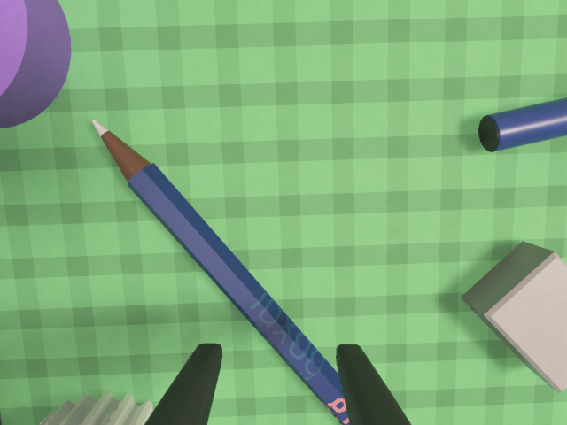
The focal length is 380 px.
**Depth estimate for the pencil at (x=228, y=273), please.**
0.107 m

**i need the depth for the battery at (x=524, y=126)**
0.102 m

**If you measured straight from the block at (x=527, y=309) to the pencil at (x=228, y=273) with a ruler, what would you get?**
0.083 m

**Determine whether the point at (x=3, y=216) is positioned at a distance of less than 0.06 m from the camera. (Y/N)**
N

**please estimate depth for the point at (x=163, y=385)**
0.121 m

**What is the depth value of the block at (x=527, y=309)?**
0.104 m

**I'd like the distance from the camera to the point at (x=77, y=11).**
0.105 m

